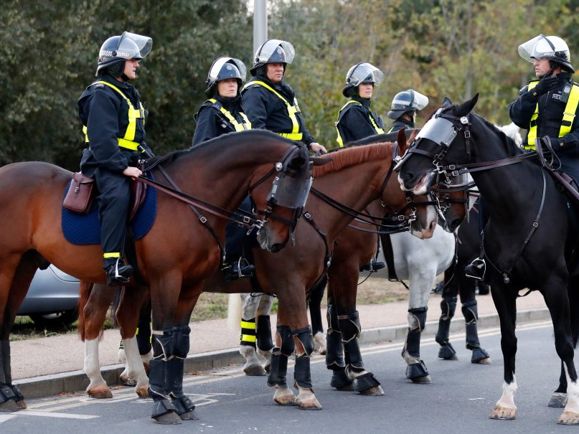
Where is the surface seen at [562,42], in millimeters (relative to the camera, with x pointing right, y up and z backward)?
(2403, 1537, -16359)

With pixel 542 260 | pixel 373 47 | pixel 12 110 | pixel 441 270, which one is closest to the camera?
pixel 542 260

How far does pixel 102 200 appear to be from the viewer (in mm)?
14956

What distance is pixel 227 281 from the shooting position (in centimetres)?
1666

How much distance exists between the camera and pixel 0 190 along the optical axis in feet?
51.9

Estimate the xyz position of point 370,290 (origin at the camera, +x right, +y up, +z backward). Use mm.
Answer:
(1576, -1423, -36115)

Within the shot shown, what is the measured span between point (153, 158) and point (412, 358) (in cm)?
442

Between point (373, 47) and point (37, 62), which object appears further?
point (373, 47)

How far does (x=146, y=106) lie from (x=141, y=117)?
24553mm

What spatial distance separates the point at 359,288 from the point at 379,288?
2.83ft

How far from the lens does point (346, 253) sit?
1768 centimetres

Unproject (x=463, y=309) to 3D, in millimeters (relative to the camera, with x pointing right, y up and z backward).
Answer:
(2066, -1101, -22096)

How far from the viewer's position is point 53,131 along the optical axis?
36.9 meters

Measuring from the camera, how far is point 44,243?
15.7 m

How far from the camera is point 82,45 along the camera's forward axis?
116 ft

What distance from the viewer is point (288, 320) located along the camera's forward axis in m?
15.9

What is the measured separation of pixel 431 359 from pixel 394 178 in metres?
6.19

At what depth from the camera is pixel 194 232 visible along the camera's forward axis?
15.0 metres

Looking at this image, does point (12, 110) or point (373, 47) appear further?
point (373, 47)

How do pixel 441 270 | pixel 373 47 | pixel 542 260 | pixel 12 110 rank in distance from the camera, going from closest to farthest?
1. pixel 542 260
2. pixel 441 270
3. pixel 12 110
4. pixel 373 47

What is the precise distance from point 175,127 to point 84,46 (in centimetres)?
719

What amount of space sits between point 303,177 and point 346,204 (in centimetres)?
164
